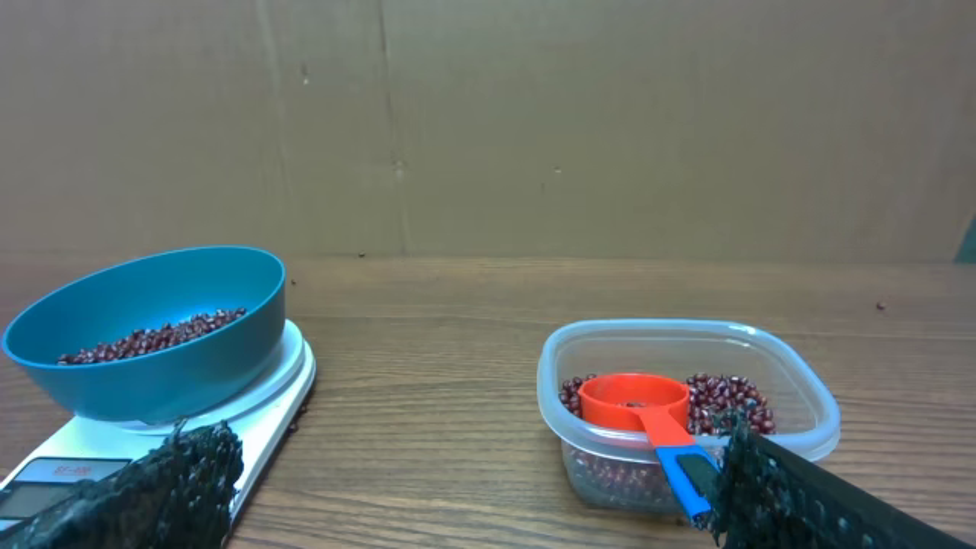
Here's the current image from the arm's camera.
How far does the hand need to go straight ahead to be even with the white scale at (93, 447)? 17.3 centimetres.
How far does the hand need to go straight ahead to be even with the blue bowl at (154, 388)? 16.1 centimetres.
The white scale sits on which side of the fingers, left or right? Left.
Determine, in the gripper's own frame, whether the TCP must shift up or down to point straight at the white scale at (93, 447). Down.
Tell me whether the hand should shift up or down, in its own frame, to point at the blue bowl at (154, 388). Down.
